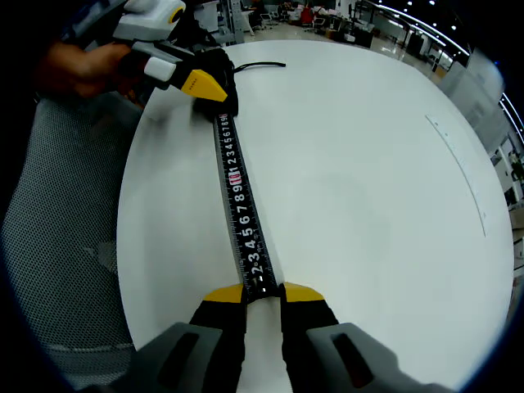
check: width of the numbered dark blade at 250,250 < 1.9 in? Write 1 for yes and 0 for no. 1
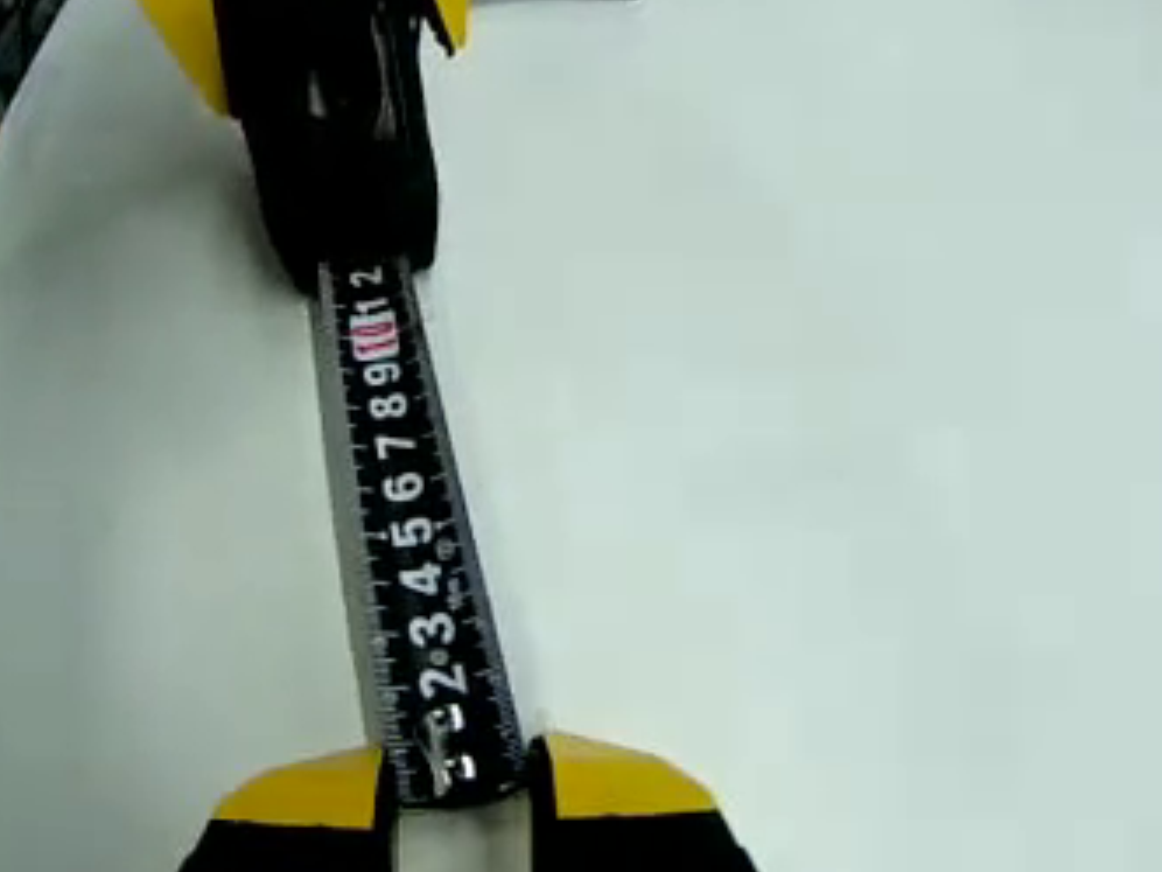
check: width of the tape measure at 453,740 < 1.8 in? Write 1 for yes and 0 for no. 1
